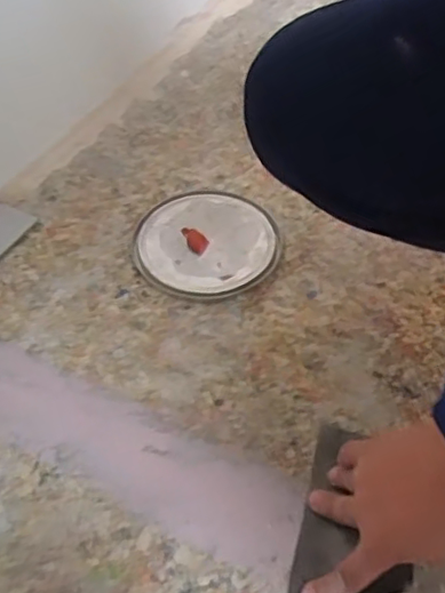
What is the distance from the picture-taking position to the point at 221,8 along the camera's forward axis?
0.981 m

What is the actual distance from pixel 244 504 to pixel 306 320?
190 mm

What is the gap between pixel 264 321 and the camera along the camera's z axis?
61.8cm

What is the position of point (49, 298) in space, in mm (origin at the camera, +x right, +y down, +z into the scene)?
(-167, 1, 635)

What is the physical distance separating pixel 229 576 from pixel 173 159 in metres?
0.474

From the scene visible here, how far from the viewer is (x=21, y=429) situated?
0.546 meters

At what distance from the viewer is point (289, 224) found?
699 mm

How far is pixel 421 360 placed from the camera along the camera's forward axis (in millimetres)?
589

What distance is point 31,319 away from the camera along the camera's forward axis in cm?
62.0

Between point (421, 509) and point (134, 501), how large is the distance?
229 mm

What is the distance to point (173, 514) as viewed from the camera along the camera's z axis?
1.640 feet

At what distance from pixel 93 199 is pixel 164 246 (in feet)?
0.375

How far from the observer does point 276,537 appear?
488 mm

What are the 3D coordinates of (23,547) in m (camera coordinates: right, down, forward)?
(-0.146, 0.185, 0.486)

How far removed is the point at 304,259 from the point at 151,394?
0.714ft

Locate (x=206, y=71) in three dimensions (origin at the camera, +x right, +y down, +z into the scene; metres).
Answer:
(-0.021, -0.312, 0.883)

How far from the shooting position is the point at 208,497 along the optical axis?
0.509 m

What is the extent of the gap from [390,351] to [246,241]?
18.6cm

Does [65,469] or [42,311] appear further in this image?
[42,311]
